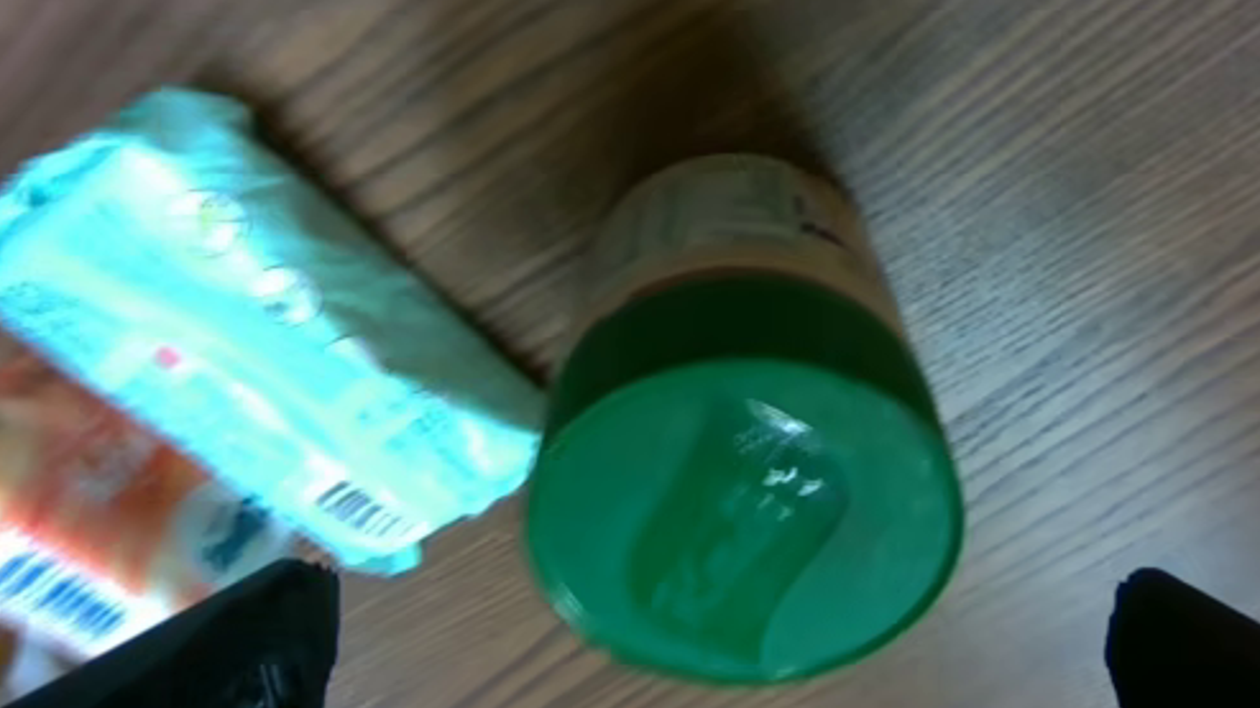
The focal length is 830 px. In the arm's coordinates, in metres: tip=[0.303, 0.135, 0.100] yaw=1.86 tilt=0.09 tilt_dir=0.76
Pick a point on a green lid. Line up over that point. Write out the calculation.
Green lid: pixel (747, 494)
Spot straight below the gripper: (719, 467)
Error right in the picture ≈ 0.004 m
Error up in the picture ≈ -0.004 m
Picture right, in the arm's axes = (cos(yaw), sin(yaw)) = (cos(1.86), sin(1.86)) = (-0.285, 0.958)
Picture up, in the arm's axes = (-sin(yaw), cos(yaw)) = (-0.958, -0.285)
Move = error right · picture right + error up · picture up = 0.004 · (-0.285, 0.958) + (-0.004) · (-0.958, -0.285) = (0.003, 0.005) m
Goal = tip + move = (0.303, 0.135) + (0.003, 0.005) = (0.306, 0.140) m
Length of the move = √(0.003² + 0.005²) = 0.006 m
Lined up already (within 0.02 m)? 0.006 < 0.02, so yes
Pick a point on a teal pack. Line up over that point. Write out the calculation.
Teal pack: pixel (162, 259)
Spot straight below the gripper: (719, 467)
Error right in the picture ≈ -0.104 m
Error up in the picture ≈ 0.008 m
Picture right, in the arm's axes = (cos(yaw), sin(yaw)) = (cos(1.86), sin(1.86)) = (-0.285, 0.958)
Picture up, in the arm's axes = (-sin(yaw), cos(yaw)) = (-0.958, -0.285)
Move = error right · picture right + error up · picture up = -0.104 · (-0.285, 0.958) + 0.008 · (-0.958, -0.285) = (0.022, -0.102) m
Goal = tip + move = (0.303, 0.135) + (0.022, -0.102) = (0.325, 0.033) m
Length of the move = √(0.022² + (-0.102)²) = 0.104 m
Lined up already (within 0.02 m)? 0.104 ≥ 0.02, so no
